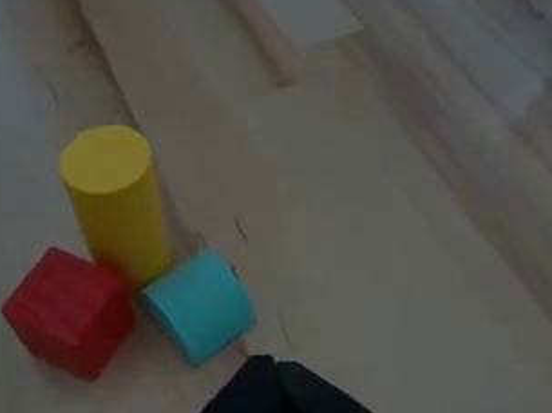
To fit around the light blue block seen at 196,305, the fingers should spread 3 cm.
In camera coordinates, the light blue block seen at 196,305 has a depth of 21 cm.
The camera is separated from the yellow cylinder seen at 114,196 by 18 cm.
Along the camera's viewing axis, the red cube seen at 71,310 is 19 cm out.
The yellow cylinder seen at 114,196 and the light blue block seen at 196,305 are 5 cm apart.
